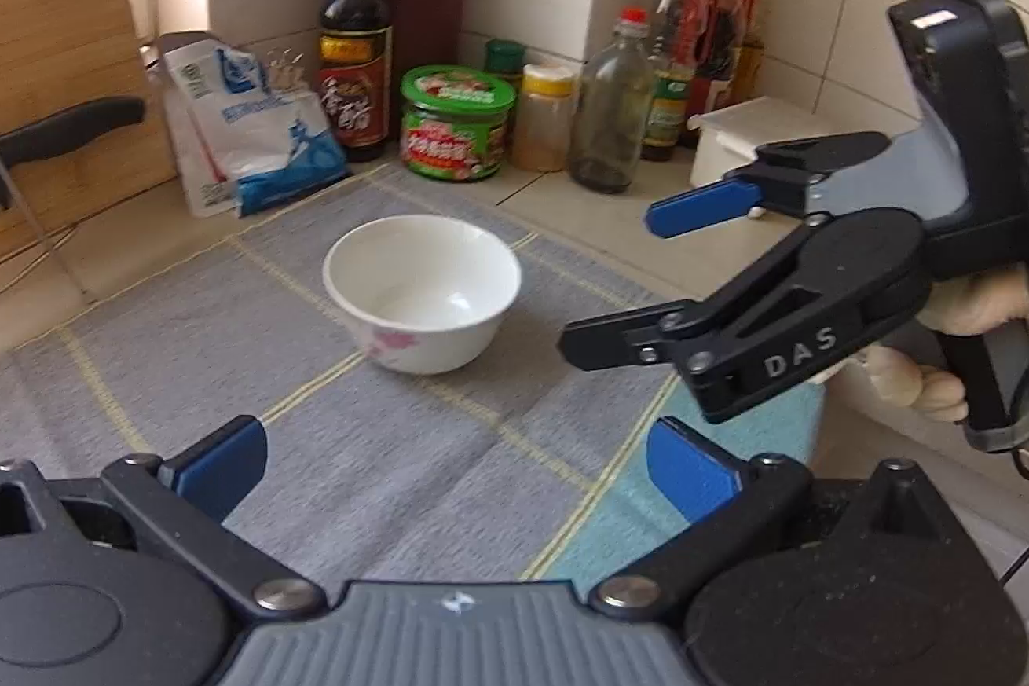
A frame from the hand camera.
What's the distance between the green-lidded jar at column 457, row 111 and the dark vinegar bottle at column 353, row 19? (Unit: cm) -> Somewhere around 12.7 centimetres.
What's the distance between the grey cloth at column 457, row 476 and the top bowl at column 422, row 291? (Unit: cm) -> Somewhere around 13.4 centimetres.
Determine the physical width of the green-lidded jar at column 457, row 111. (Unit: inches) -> That'd be about 3.7 inches.
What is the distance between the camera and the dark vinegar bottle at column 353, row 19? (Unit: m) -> 0.480 metres.
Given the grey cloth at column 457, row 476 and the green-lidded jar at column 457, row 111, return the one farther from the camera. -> I'd go with the green-lidded jar.
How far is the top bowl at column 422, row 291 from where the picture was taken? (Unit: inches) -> About 14.9 inches from the camera.
